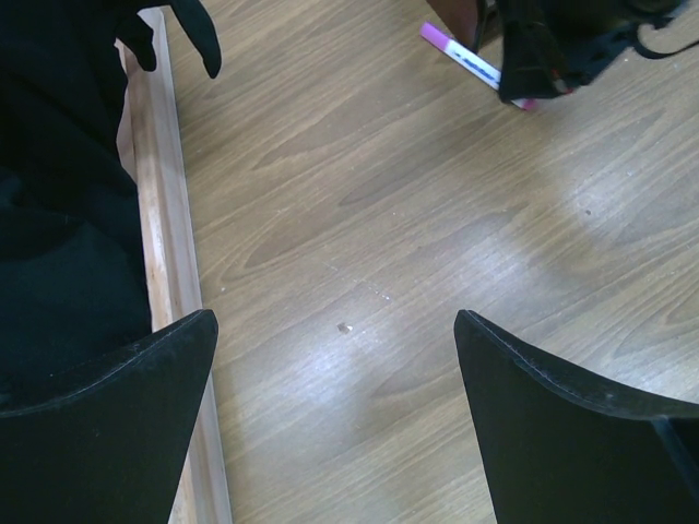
In terms of distance to the camera, between point [677, 392] and point [294, 151] the larger belongs to point [294, 151].
Taking depth into account, point [95, 229] and point [391, 74] are 276 mm apart.
Straight-line distance, point [293, 44] to point [677, 392]: 430 mm.
Depth-wise, of point [165, 357] and point [95, 229], the nearer is point [165, 357].
Looking through the camera, point [293, 44] is about 407 mm away.
Depth comparison of point [391, 74] and point [437, 385]: the farther is point [391, 74].
